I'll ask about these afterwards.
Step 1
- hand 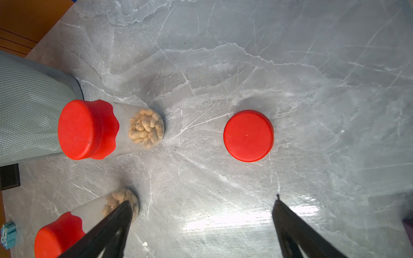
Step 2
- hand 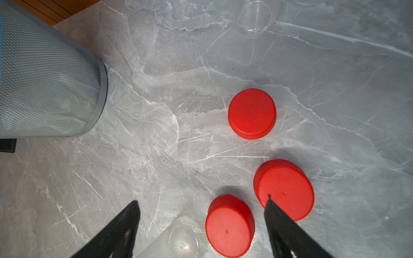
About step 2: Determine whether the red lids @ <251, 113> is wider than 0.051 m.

Yes

